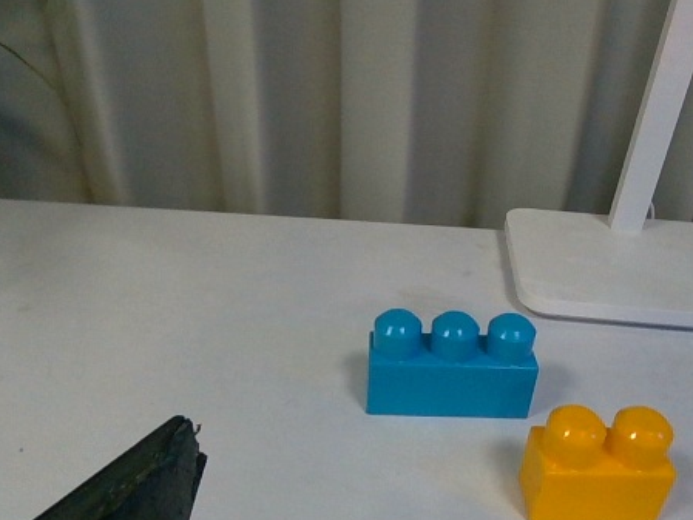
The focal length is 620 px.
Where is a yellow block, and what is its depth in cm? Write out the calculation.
Position in the image: (590, 472)
Edge pixels: (522, 464), (673, 468)
Apparent size = √((673 − 522)² + (468 − 464)²) = 151 px
True size ≈ 7.0 cm
Depth = focal length × true size / apparent size = 620 × 7.0 / 151 = 28.7 cm
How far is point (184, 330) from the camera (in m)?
0.424
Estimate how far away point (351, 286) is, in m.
0.484
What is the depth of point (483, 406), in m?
0.358
